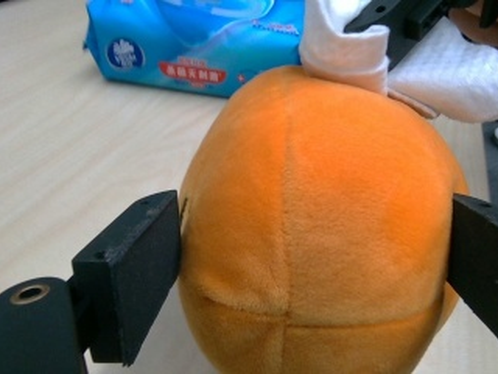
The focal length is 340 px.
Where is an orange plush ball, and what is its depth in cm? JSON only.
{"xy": [322, 179], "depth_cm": 7.5}
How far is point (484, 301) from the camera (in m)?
0.074
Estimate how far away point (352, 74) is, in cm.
9.9
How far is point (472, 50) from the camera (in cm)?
11.3
